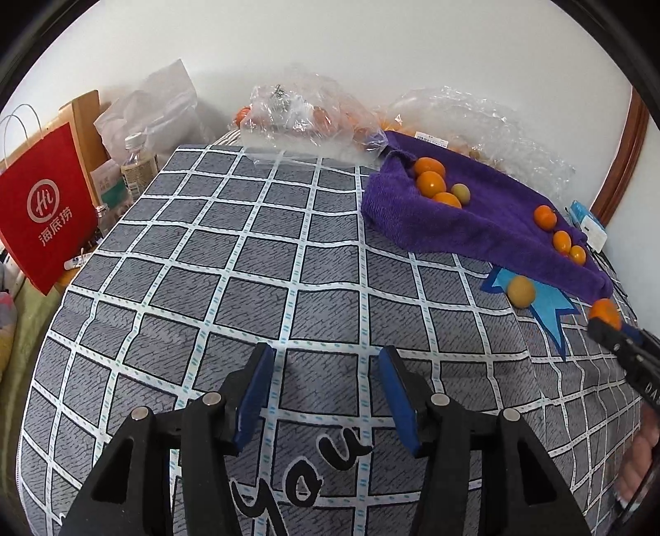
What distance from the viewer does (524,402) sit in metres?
0.113

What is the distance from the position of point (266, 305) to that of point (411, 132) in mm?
384

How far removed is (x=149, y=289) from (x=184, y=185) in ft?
0.419

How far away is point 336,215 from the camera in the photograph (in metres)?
0.202

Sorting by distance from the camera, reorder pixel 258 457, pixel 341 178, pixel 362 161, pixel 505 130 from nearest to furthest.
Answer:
pixel 258 457 < pixel 341 178 < pixel 362 161 < pixel 505 130

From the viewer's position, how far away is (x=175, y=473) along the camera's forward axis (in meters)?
0.072

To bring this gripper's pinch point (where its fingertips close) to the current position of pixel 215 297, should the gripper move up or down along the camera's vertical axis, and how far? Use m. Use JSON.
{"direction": "up", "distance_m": 0.029}

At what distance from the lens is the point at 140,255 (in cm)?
14.1

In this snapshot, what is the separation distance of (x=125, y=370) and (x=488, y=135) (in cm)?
59.5

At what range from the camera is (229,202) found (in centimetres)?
19.5

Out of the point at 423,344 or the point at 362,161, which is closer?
the point at 423,344

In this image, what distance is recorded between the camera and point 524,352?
137 mm

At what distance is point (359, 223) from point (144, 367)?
0.175 m

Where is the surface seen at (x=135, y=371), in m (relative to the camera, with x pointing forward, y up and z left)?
(0.095, -0.042, 0.096)

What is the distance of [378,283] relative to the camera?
0.159m

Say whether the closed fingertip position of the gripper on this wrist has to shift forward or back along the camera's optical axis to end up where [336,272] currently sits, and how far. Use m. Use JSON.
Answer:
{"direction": "forward", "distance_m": 0.029}

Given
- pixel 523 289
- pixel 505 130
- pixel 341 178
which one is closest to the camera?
pixel 523 289

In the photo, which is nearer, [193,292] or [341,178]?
[193,292]

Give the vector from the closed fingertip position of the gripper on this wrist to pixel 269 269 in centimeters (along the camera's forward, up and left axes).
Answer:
(2.5, 4.6, 3.6)

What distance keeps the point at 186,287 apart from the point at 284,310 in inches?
2.42

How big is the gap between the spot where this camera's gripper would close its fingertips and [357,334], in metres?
0.019

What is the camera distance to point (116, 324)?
10.7 cm

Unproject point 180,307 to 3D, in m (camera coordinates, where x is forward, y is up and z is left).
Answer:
(0.125, -0.012, 0.081)

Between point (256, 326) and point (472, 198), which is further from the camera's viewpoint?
point (472, 198)

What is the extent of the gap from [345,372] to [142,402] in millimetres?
101

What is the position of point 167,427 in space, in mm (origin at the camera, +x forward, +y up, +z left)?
(60, -45, 51)

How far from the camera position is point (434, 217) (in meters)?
0.169
